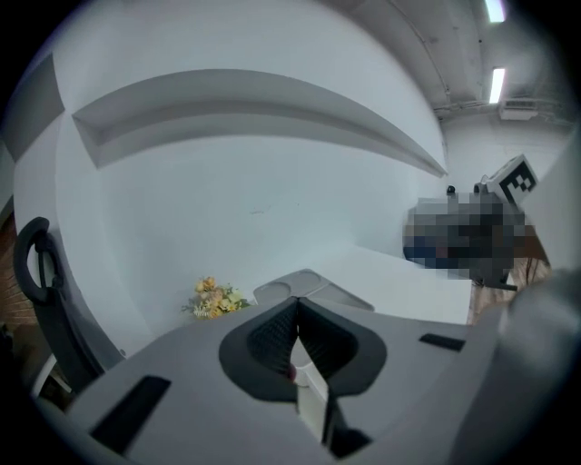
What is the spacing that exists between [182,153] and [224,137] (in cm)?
14.9

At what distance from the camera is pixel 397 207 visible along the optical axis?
99.6 centimetres

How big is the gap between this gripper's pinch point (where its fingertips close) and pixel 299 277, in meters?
0.300

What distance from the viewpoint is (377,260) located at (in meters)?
0.565

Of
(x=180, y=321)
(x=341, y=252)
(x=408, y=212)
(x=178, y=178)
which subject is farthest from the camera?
(x=408, y=212)

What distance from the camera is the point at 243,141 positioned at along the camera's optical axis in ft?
1.376

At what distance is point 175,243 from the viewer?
375 mm

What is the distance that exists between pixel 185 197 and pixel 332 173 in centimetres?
61.8

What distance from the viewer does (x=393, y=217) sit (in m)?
0.982

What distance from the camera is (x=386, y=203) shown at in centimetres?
89.3

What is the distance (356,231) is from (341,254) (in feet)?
0.631

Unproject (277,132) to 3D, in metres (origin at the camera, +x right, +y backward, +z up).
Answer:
(-0.061, -0.466, 0.396)

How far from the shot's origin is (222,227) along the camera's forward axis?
442 mm

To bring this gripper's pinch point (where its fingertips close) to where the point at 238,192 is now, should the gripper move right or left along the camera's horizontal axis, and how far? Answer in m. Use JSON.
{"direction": "left", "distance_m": 0.197}

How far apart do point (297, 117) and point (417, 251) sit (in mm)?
1063

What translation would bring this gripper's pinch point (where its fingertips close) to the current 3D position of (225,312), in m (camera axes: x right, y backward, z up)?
(-0.184, -0.198, -0.156)

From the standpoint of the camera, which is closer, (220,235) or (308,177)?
(220,235)

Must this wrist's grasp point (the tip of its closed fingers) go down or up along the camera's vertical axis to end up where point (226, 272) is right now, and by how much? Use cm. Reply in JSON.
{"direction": "down", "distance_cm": 9.2}

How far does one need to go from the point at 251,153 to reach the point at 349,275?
58.3cm

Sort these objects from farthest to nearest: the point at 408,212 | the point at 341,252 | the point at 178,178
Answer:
1. the point at 408,212
2. the point at 341,252
3. the point at 178,178

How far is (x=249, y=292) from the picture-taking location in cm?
51.6

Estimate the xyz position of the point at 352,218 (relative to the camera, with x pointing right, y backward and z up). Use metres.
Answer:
(0.335, -0.732, 0.082)

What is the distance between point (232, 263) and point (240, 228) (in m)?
0.135

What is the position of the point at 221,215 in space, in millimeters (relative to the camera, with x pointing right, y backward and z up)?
(-241, -435, 59)

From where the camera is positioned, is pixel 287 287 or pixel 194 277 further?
pixel 194 277

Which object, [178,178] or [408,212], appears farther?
[408,212]

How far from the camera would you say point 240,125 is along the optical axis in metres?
0.400
